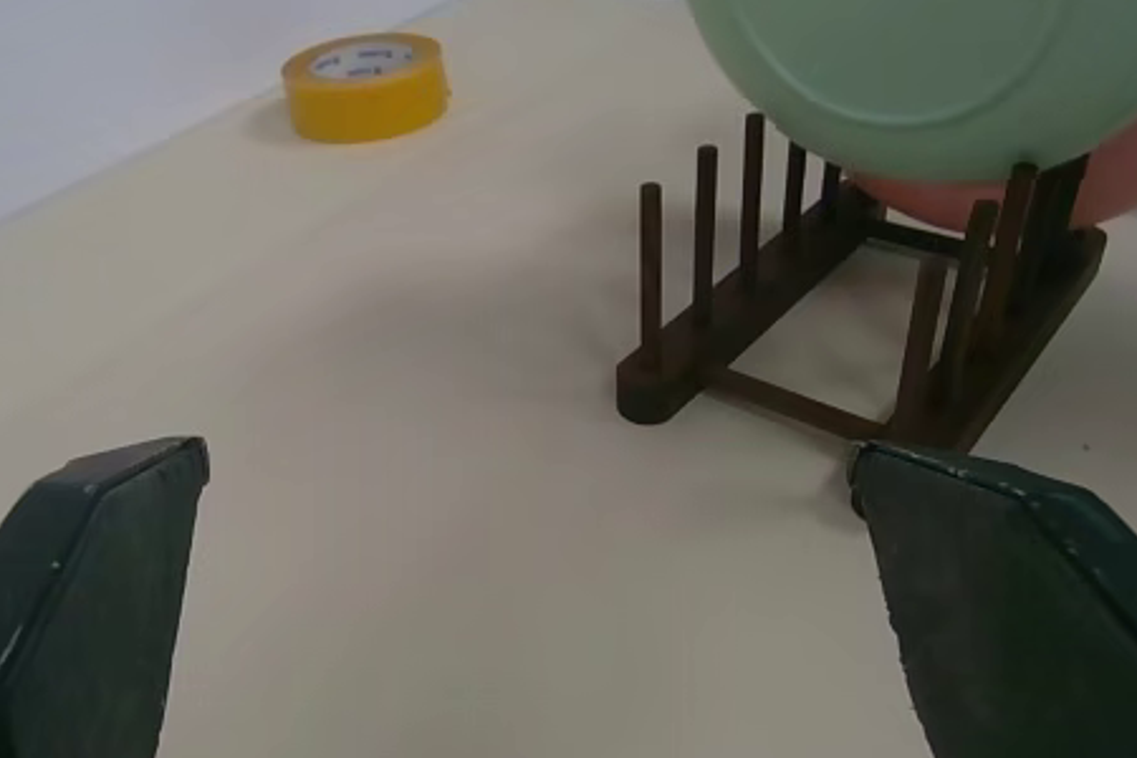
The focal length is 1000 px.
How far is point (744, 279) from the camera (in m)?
0.40
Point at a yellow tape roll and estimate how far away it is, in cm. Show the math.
Location: (365, 84)
Edge pixels: (286, 100), (446, 77)
Span in pixels = √((446 - 286)² + (100 - 77)²) = 162 px
Physical span ≈ 10.1 cm
Depth = focal length × physical span / span in pixels = 1000 × 10.1 / 162 = 62.3 cm
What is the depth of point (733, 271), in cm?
41.6
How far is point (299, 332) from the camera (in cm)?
44.6
